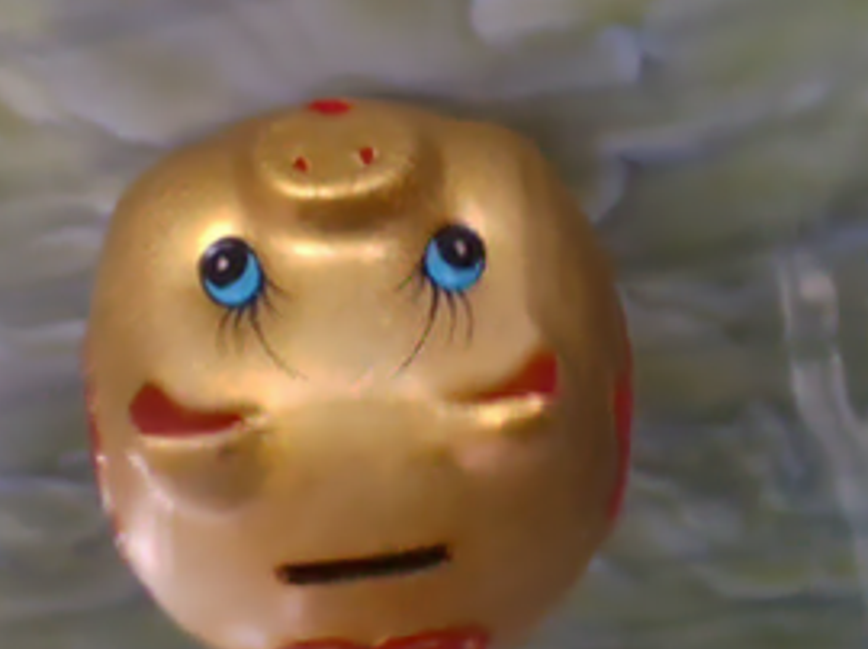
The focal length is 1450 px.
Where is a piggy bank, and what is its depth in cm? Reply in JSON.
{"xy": [358, 361], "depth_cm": 28.5}
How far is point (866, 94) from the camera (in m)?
0.365
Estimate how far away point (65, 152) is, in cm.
36.7
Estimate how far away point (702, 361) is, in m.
0.440
